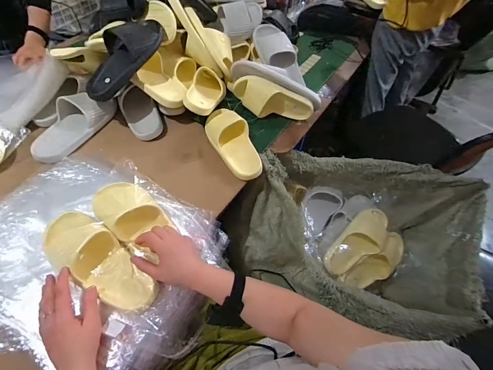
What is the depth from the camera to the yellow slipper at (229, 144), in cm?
73.5
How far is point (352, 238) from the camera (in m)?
0.78
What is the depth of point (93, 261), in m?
0.46
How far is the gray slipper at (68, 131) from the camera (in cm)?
73.6
